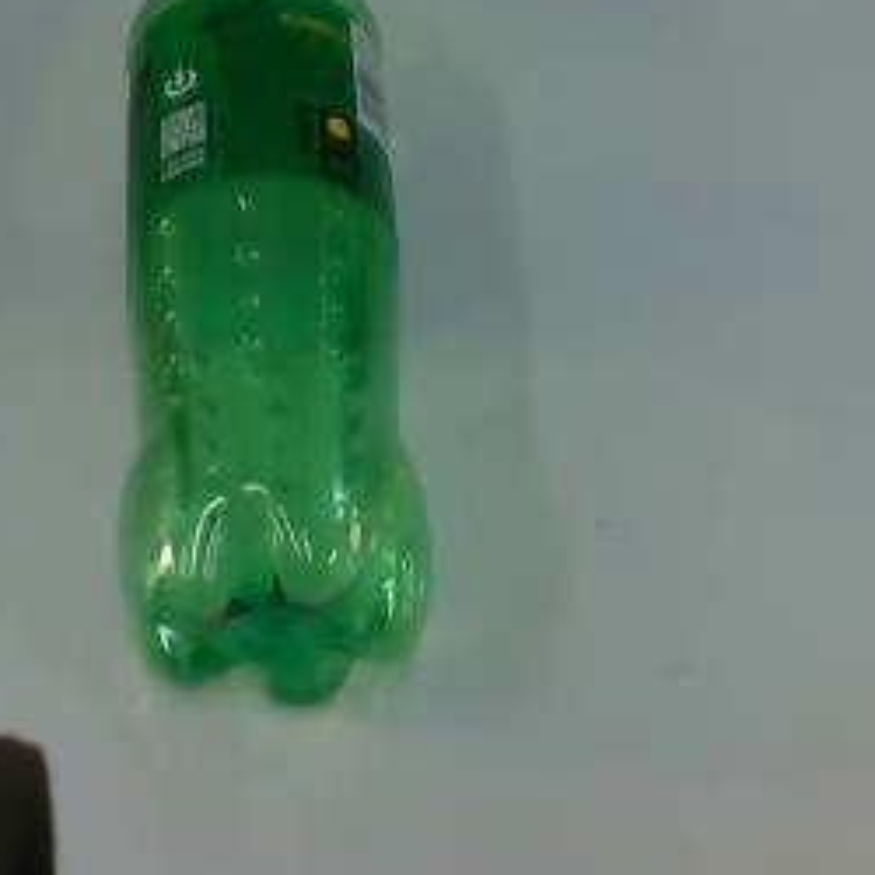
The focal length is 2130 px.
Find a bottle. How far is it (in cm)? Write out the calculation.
Pixel: (274, 516)
Edges: (131, 260), (397, 260)
Apparent size = 397 - 131 = 266 px
Actual size ~ 5.7 cm
Depth = focal length * actual size / apparent size = 2130 * 5.7 / 266 = 45.6 cm
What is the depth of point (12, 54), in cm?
56.6
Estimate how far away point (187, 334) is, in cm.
43.8
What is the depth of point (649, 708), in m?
0.430
